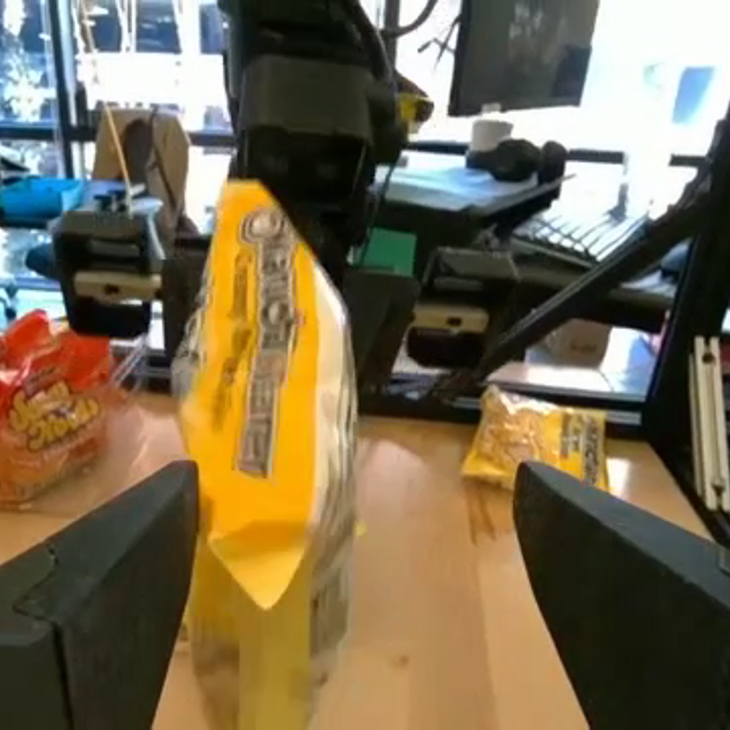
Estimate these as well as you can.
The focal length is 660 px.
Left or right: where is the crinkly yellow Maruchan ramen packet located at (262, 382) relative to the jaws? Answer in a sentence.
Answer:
It's left for the crinkly yellow Maruchan ramen packet located at (262, 382).
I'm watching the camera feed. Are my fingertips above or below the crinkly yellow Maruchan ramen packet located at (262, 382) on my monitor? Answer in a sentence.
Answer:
The fingertips appear below the crinkly yellow Maruchan ramen packet located at (262, 382) in the picture.
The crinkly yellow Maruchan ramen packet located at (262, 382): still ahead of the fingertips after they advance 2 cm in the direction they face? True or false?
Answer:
True.
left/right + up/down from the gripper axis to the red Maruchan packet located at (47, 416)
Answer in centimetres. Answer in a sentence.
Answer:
The alignment correction needed for the red Maruchan packet located at (47, 416) in the end effector's frame is 19.9 cm left and 14.7 cm down.
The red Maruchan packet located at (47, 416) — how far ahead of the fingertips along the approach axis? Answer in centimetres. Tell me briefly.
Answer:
Roughly 36.0 cm.
